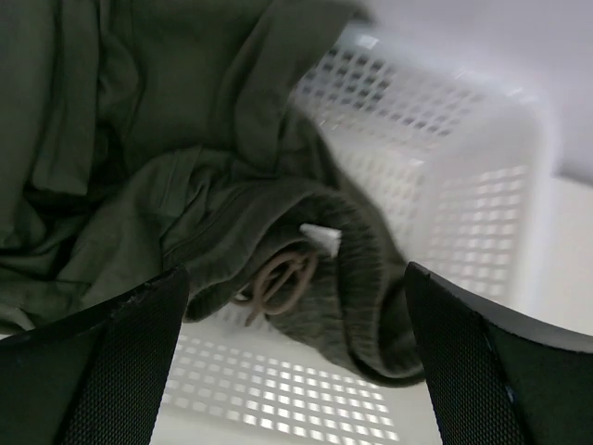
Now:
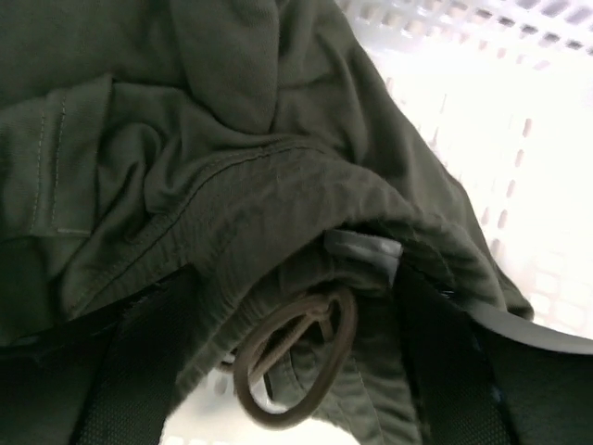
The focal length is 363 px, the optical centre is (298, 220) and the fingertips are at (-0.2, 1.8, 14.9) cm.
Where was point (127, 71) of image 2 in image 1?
[208, 144]
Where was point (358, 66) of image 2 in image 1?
[320, 145]
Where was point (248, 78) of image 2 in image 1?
[263, 148]
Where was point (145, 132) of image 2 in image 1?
[212, 171]
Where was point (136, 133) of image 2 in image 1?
[207, 171]
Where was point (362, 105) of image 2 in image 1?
[321, 163]
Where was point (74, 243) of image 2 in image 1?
[171, 221]
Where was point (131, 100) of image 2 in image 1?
[208, 156]
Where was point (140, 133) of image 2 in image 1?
[209, 171]
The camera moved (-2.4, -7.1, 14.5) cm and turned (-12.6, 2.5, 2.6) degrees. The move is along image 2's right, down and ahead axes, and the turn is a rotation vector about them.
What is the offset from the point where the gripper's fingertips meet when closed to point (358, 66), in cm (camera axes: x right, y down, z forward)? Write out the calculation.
Match in image 1: (320, 145)
Lens distortion: small
Without the rotation = (320, 145) rotated by (12.6, -2.5, -2.6) degrees = (300, 56)
Shift in x = 300 - 358 = -58 px
Pixels from centre = 300 - 298 = 2 px
Depth = (focal length * move right - pixels from centre * move ahead) / shift = (363 * (-2.4) - 2 * 14.5) / (-58) = (-871.2 - 29) / (-58) = -900.2 / (-58) = 15.5 cm
Right of the camera = (x - centre x) * depth / focal length = (358 - 298) * 15.5 / 363 = 2.6 cm
Down from the camera = (y - centre y) * depth / focal length = (66 - 220) * 15.5 / 363 = -6.6 cm
Offset = (right, down, depth) - fingertips = (2.6, -6.6, 15.5) - (-0.2, 1.8, 14.9) = (2.8, -8.4, 0.6) cm
Between the fingers? no
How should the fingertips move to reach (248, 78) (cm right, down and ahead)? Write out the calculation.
Match in image 1: (263, 148)
Lens distortion: small, but the shift is too small to rely on once the turn is undone
Depth: about 13.1 cm
Right of the camera = (x - centre x) * depth / focal length = (248 - 298) * 13.1 / 363 = -1.8 cm
Down from the camera = (y - centre y) * depth / focal length = (78 - 220) * 13.1 / 363 = -5.1 cm
Offset = (right, down, depth) - fingertips = (-1.8, -5.1, 13.1) - (-0.2, 1.8, 14.9) = (-1.6, -6.9, -1.8) cm
Between the fingers? no
